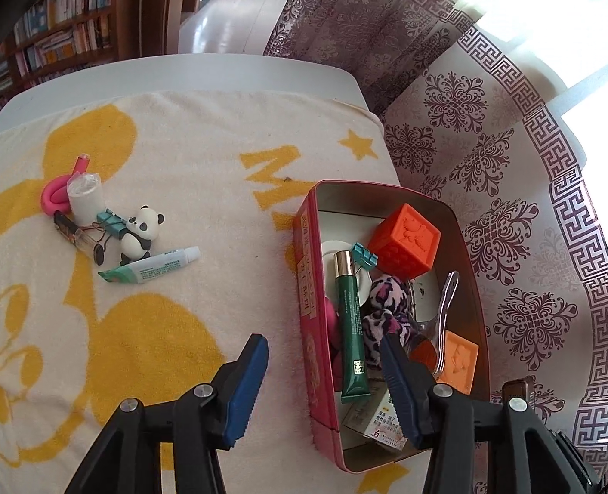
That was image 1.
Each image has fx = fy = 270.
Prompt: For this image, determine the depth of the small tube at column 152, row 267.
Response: 19.7 centimetres

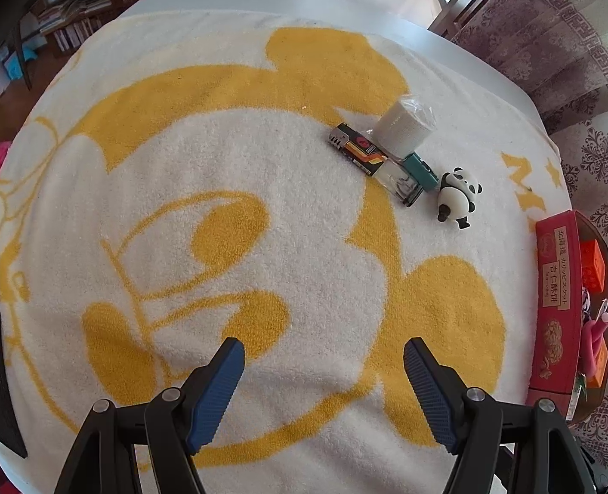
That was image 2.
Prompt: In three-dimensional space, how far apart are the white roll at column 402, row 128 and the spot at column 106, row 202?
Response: 22.1 centimetres

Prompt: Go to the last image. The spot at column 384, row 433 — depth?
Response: 14.4 centimetres

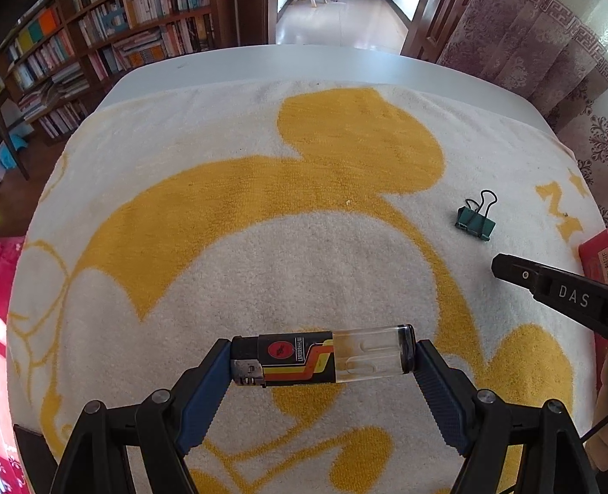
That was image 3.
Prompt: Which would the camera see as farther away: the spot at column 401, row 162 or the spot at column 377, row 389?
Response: The spot at column 401, row 162

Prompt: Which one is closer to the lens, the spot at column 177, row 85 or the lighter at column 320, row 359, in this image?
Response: The lighter at column 320, row 359

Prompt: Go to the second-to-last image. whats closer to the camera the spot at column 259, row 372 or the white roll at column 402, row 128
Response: The spot at column 259, row 372

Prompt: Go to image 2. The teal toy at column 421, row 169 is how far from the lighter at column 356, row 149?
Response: 5.5 centimetres

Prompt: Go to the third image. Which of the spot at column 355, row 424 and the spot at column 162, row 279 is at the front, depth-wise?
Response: The spot at column 355, row 424

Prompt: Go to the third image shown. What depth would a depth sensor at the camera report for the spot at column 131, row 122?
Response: 23.1 centimetres

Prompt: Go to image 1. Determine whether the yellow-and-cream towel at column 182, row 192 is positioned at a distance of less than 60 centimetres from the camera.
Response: Yes

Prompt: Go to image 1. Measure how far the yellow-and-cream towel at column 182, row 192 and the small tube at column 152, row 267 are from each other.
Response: 8.7 centimetres

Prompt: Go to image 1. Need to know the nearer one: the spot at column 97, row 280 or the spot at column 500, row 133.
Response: The spot at column 97, row 280

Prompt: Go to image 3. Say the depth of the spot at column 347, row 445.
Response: 11.9 centimetres

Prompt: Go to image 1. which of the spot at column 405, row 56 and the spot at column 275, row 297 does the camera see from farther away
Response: The spot at column 405, row 56

